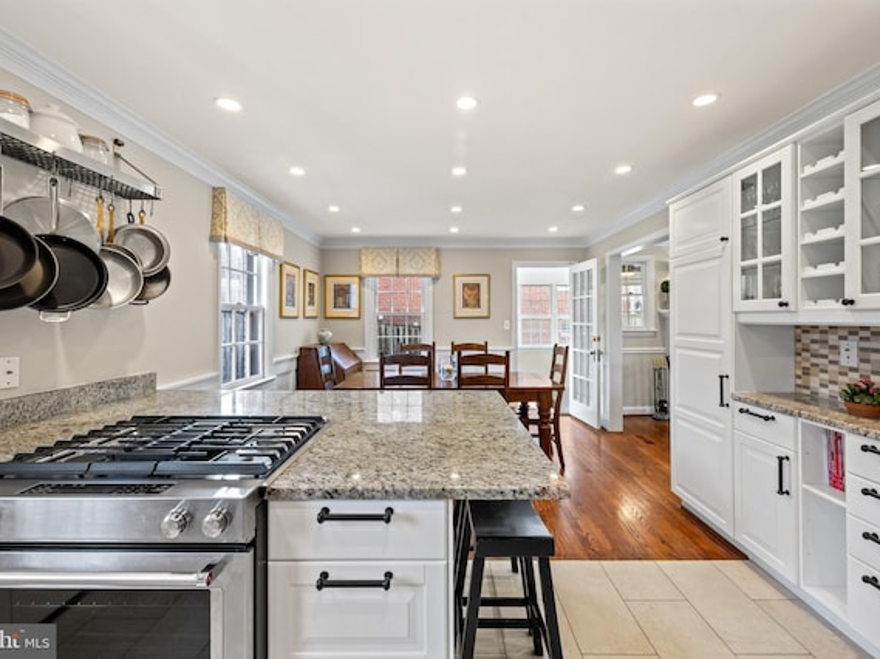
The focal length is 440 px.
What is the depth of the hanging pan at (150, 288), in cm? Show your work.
Endpoints: (133, 301), (171, 278)
Actual size ≈ 22.9 cm
Apparent size = sqrt((171 - 133)^2 + (301 - 278)^2) = 44 px
Distance = focal length * actual size / apparent size = 440 * 22.9 / 44 = 229.0 cm
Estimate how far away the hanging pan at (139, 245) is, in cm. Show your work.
Endpoints: (125, 223), (166, 267)
Actual size ≈ 30.2 cm
Apparent size = sqrt((166 - 125)^2 + (267 - 223)^2) = 60 px
Distance = focal length * actual size / apparent size = 440 * 30.2 / 60 = 221.5 cm
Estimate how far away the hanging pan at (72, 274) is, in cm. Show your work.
Endpoints: (66, 236), (66, 312)
Actual size ≈ 29.3 cm
Apparent size = 312 - 236 = 76 px
Distance = focal length * actual size / apparent size = 440 * 29.3 / 76 = 169.6 cm
